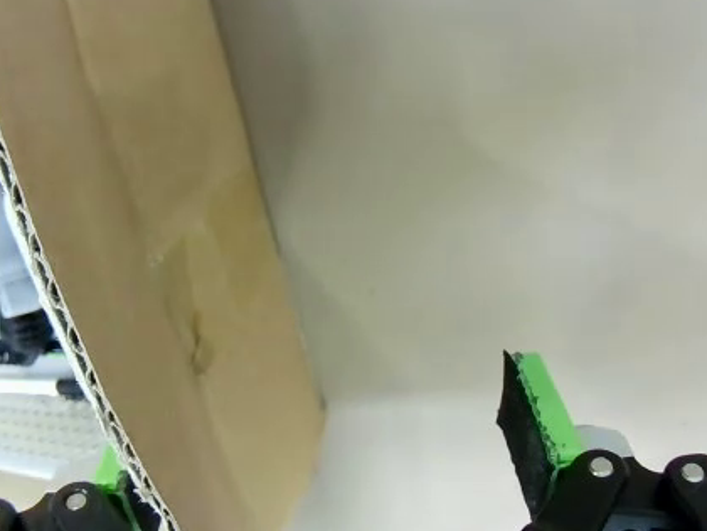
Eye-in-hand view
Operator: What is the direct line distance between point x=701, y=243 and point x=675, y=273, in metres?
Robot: 0.018
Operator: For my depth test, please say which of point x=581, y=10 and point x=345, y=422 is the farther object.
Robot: point x=345, y=422
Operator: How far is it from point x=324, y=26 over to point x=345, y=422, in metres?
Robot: 0.210
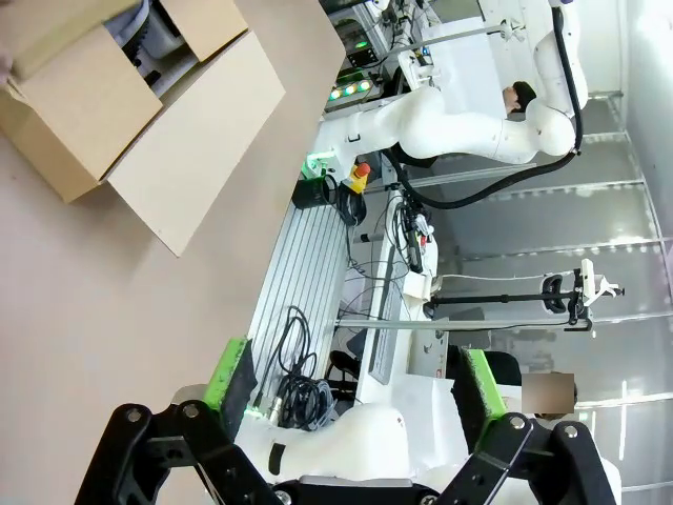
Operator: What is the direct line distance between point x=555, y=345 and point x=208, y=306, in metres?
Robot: 2.812
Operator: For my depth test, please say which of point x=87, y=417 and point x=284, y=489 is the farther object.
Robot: point x=87, y=417
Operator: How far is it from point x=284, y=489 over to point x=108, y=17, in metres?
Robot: 0.441
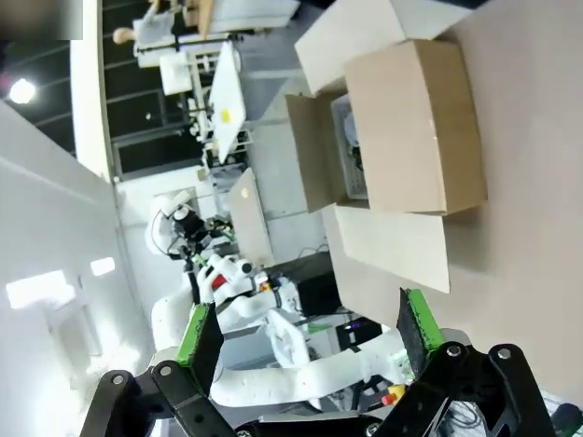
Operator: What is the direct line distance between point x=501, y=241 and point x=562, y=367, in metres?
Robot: 0.228
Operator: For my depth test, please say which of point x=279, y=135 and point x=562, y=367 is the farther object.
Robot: point x=279, y=135
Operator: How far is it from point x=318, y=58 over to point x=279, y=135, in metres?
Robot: 2.914
